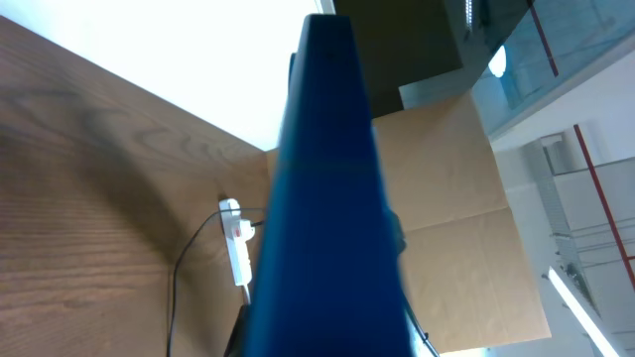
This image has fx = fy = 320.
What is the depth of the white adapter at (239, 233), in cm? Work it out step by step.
Actual size ≈ 20.4 cm
Endpoints: (232, 198), (249, 281)
Size in the image = √((249 - 232)² + (281 - 198)²) = 85 px
Depth = focal length × actual size / size in the image = 320 × 20.4 / 85 = 76.8 cm
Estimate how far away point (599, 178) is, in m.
2.68
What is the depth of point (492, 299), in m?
1.01
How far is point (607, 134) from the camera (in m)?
2.60
